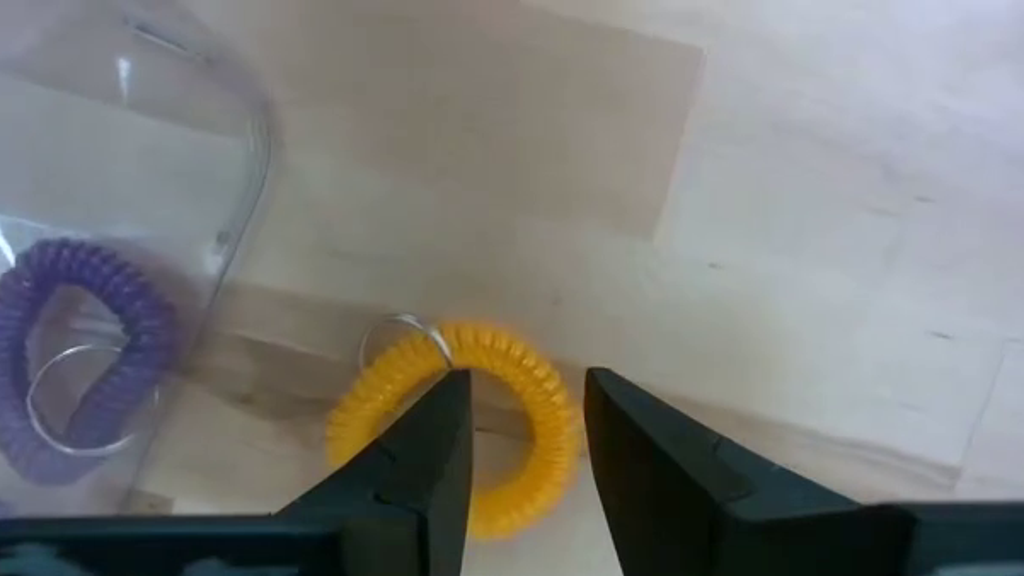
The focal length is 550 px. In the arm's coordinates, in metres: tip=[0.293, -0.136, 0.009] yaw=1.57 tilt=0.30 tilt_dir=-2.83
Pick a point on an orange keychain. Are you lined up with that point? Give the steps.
Orange keychain: at (547, 416)
Where the gripper would land: (539, 380)
Offset right in the picture: about 0.002 m
Offset up in the picture: about -0.008 m
Picture right, in the arm's axes = (cos(yaw), sin(yaw)) = (cos(1.57), sin(1.57)) = (0.001, 1.000)
Picture up, in the arm's axes = (-sin(yaw), cos(yaw)) = (-1.000, 0.001)
Move = offset right * picture right + offset up * picture up = 0.002 * (0.001, 1.000) + (-0.008) * (-1.000, 0.001) = (0.008, 0.002) m
Target = tip + move = (0.293, -0.136) + (0.008, 0.002) = (0.301, -0.134) m
Length of the move = sqrt(0.008^2 + 0.002^2) = 0.008 m
Lined up (within 0.02 m)? 0.008 < 0.02, so yes
